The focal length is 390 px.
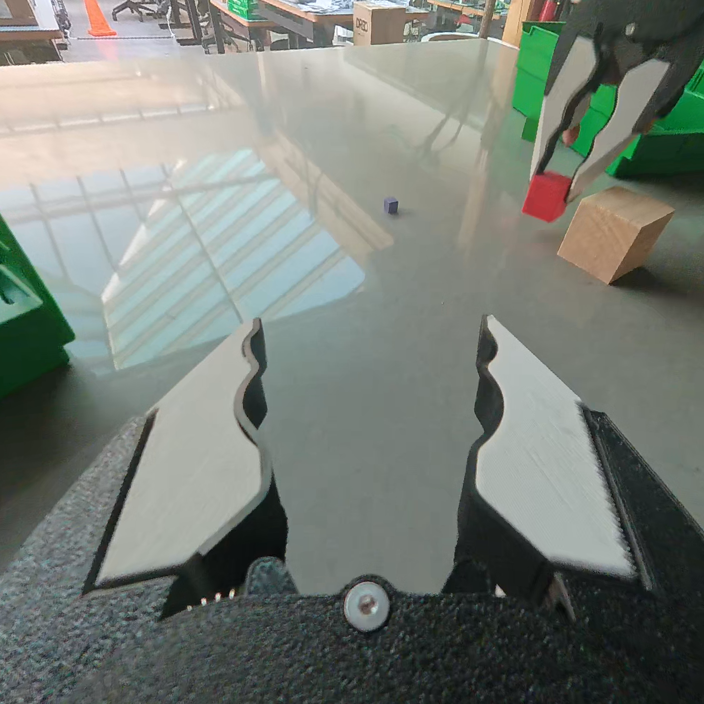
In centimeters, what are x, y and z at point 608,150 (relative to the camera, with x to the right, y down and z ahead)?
(19.8, -15.4, 28.7)

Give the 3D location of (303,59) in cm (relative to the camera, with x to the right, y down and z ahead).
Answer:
(-8.8, -57.0, 78.2)

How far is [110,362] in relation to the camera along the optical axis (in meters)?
0.246

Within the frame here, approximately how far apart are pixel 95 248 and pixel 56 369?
0.429 feet

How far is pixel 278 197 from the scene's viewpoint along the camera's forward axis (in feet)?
1.294

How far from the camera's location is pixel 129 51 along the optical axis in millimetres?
4662

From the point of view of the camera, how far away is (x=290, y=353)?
0.252 m

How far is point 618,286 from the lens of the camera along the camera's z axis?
11.77 inches

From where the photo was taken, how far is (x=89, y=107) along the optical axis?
55.7cm

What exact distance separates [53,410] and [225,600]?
8.72 inches

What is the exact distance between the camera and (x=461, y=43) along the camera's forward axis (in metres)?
0.942

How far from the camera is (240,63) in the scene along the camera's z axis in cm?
74.6

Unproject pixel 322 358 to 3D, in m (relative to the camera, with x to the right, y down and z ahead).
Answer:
(-0.017, 0.004, 0.249)

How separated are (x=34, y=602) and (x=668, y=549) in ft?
0.316

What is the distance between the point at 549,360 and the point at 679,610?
0.702ft

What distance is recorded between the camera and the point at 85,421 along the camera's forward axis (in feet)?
0.715

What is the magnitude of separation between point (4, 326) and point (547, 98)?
390 mm
